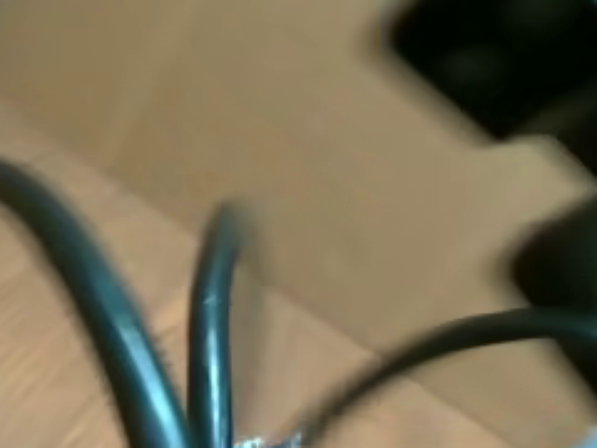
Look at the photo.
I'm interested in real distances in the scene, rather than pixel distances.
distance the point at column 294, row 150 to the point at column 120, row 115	19.3 cm
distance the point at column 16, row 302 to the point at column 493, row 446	52.2 cm
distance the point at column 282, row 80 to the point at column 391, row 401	34.2 cm
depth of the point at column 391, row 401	83.2 cm
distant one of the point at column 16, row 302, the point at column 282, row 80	the point at column 282, row 80
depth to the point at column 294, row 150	83.4 cm
